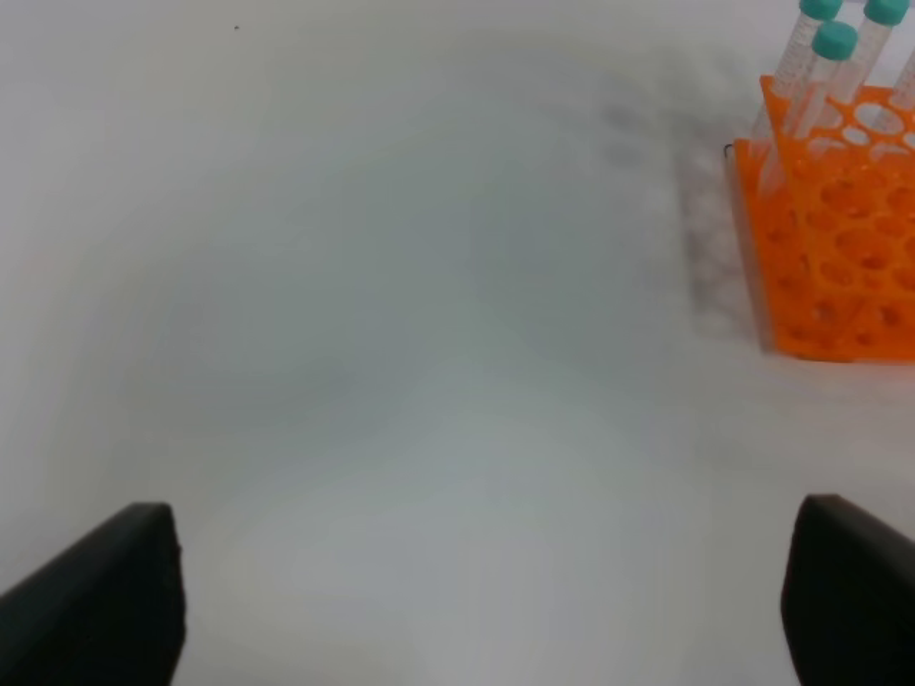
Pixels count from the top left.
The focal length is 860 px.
Query: How far from the tips of my gripper is the rack at (845, 245)?
Result: 14.7in
